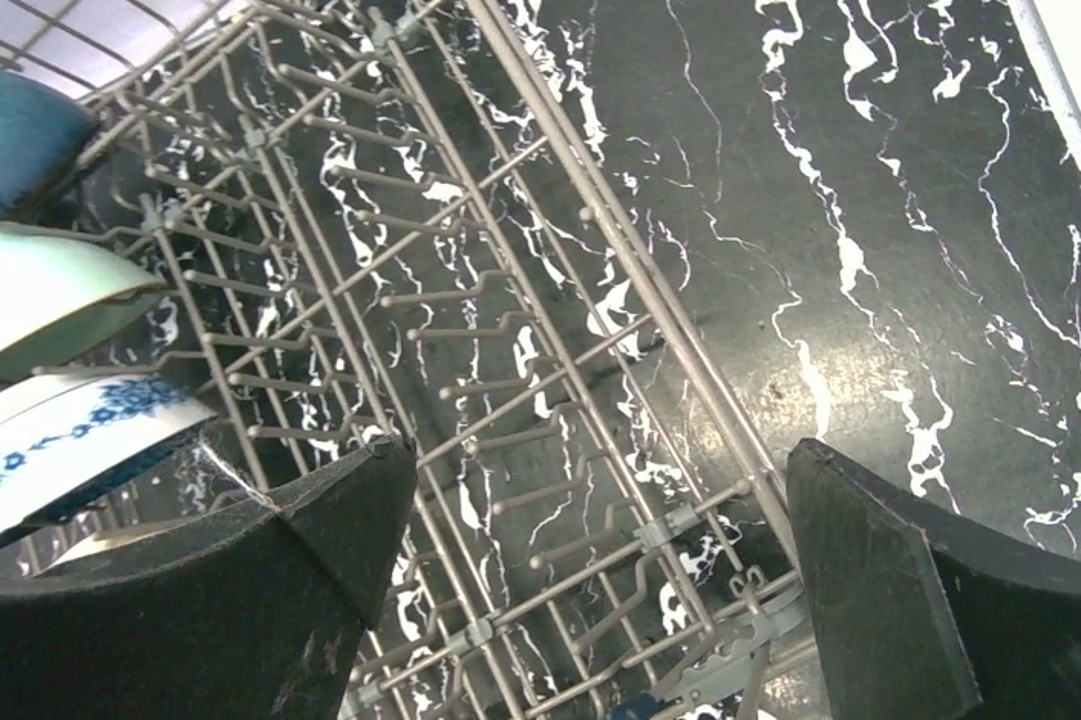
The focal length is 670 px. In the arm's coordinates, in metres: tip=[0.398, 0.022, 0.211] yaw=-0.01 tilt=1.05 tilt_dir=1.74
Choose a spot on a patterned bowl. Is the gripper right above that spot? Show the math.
Patterned bowl: at (77, 432)
Spot straight below the gripper: (721, 464)
Offset right in the picture: about -0.266 m
Offset up in the picture: about 0.013 m
Picture right, in the arm's axes = (cos(yaw), sin(yaw)) = (cos(-0.01), sin(-0.01)) = (1.000, -0.010)
Picture up, in the arm's axes = (-sin(yaw), cos(yaw)) = (0.010, 1.000)
Move = offset right * picture right + offset up * picture up = -0.266 * (1.000, -0.010) + 0.013 * (0.010, 1.000) = (-0.266, 0.016) m
Target = tip + move = (0.398, 0.022) + (-0.266, 0.016) = (0.132, 0.038) m
Distance to move = sqrt((-0.266)^2 + 0.016^2) = 0.266 m
Lined up (within 0.02 m)? 0.266 >= 0.02, so no
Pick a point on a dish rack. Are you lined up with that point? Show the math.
Dish rack: at (316, 160)
Spot straight below the gripper: (721, 464)
Offset right in the picture: about -0.254 m
Offset up in the picture: about 0.194 m
Picture right, in the arm's axes = (cos(yaw), sin(yaw)) = (cos(-0.01), sin(-0.01)) = (1.000, -0.010)
Picture up, in the arm's axes = (-sin(yaw), cos(yaw)) = (0.010, 1.000)
Move = offset right * picture right + offset up * picture up = -0.254 * (1.000, -0.010) + 0.194 * (0.010, 1.000) = (-0.252, 0.197) m
Target = tip + move = (0.398, 0.022) + (-0.252, 0.197) = (0.146, 0.219) m
Distance to move = sqrt((-0.252)^2 + 0.197^2) = 0.320 m
Lined up (within 0.02 m)? 0.320 >= 0.02, so no
